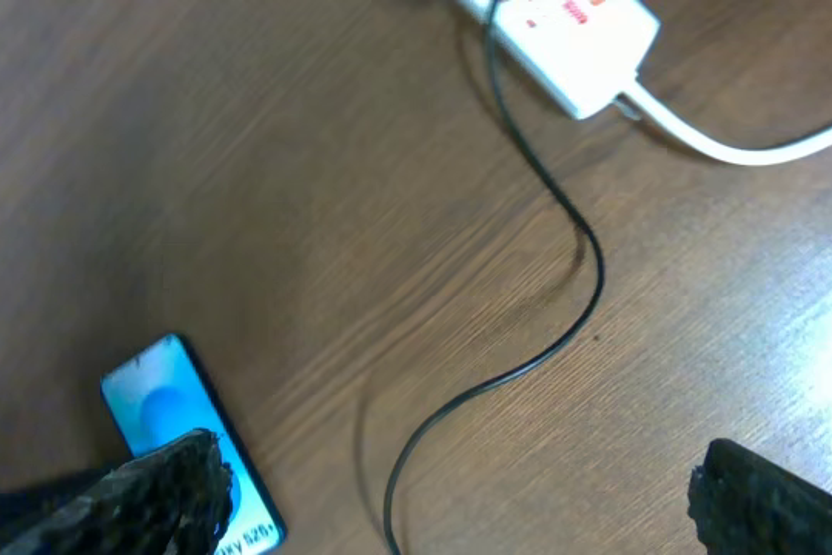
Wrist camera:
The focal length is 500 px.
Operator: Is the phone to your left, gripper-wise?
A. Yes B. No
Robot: A
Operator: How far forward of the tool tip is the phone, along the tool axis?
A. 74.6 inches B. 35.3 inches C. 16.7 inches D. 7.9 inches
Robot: D
